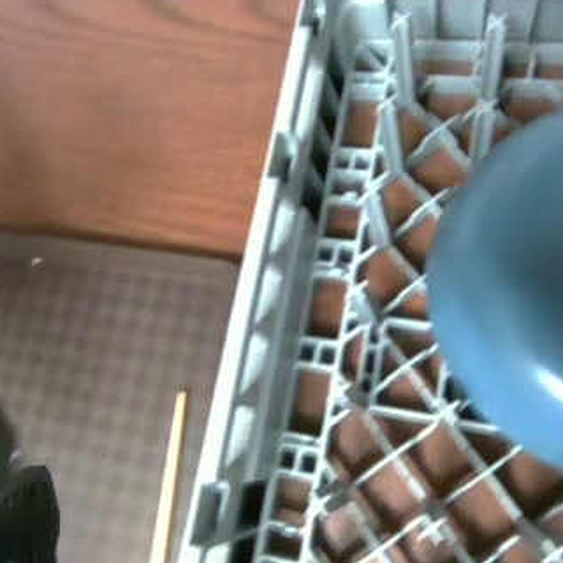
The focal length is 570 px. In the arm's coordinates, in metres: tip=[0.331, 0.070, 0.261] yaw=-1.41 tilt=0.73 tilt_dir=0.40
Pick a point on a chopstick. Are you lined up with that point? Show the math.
Chopstick: at (164, 514)
Where the gripper would land if lowered straight down: (411, 477)
Error right in the image ≈ -0.159 m
Error up in the image ≈ -0.026 m
Image right, in the arm's axes = (cos(yaw), sin(yaw)) = (cos(-1.41), sin(-1.41)) = (0.160, -0.987)
Image up, in the arm's axes = (-sin(yaw), cos(yaw)) = (0.987, 0.160)
Move = error right * image right + error up * image up = -0.159 * (0.160, -0.987) + (-0.026) * (0.987, 0.160) = (-0.051, 0.153) m
Target = tip + move = (0.331, 0.070) + (-0.051, 0.153) = (0.280, 0.223) m
Distance to move = sqrt((-0.051)^2 + 0.153^2) = 0.161 m
Lined up (within 0.02 m)? 0.161 >= 0.02, so no
